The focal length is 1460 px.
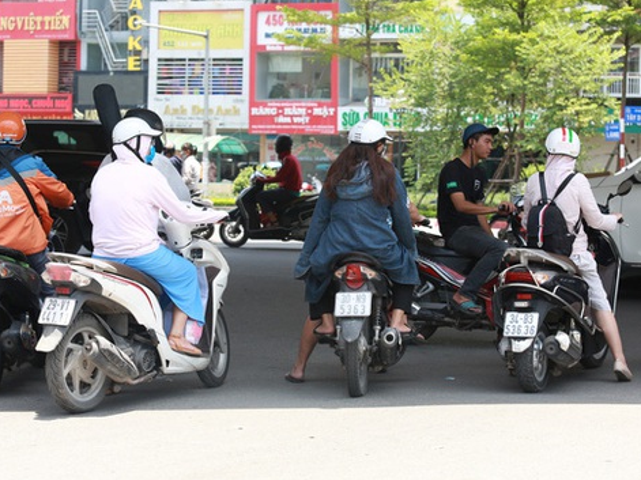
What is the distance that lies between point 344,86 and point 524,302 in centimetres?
5408

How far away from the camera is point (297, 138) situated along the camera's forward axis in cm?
6273

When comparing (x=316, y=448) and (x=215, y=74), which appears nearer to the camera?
(x=316, y=448)

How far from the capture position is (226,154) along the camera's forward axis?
64037 mm

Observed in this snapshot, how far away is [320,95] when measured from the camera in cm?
6305

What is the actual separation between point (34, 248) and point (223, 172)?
54976 mm

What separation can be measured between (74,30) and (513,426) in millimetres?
64899

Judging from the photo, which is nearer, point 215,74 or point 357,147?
point 357,147

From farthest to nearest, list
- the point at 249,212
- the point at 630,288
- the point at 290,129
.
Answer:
1. the point at 290,129
2. the point at 249,212
3. the point at 630,288

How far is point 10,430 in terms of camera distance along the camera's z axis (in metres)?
8.12

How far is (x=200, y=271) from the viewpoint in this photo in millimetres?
9465

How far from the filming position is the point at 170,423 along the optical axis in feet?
27.1

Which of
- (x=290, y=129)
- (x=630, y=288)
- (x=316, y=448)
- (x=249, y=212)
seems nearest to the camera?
(x=316, y=448)

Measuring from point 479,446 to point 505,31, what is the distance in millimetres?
34867

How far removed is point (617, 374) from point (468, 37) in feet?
120

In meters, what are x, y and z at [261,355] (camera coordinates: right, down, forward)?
(-0.46, 0.91, 11.57)

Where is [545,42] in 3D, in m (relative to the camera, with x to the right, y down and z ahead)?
(6.46, -5.68, 41.90)

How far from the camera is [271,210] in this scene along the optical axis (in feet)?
77.1

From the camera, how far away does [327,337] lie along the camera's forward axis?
9.36m

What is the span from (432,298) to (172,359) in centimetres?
250

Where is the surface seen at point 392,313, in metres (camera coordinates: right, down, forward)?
(0.46, 0.47, 9.39)

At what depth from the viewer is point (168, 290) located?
8.95m
